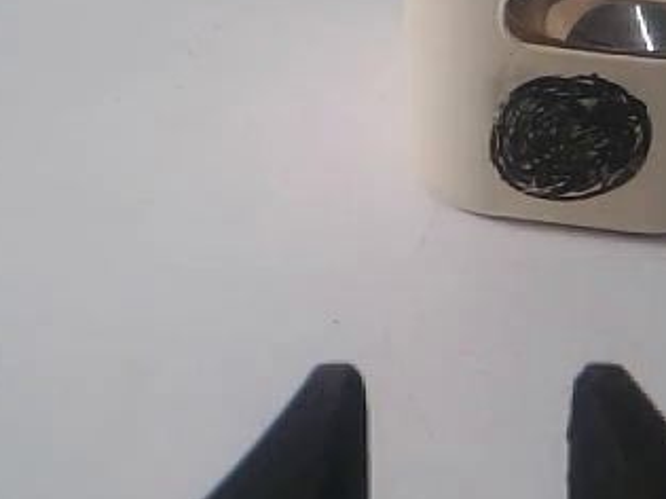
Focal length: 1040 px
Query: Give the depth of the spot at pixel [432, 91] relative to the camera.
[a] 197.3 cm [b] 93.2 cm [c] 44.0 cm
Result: c
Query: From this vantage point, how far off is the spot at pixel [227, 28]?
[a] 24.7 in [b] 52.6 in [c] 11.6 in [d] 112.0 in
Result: a
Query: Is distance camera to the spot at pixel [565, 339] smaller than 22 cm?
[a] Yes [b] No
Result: b
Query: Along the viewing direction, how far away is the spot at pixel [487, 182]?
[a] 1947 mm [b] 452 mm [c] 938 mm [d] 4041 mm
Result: b
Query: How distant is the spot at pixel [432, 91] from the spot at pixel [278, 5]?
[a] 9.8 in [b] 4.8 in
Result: a
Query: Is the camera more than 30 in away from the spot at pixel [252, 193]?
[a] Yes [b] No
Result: b
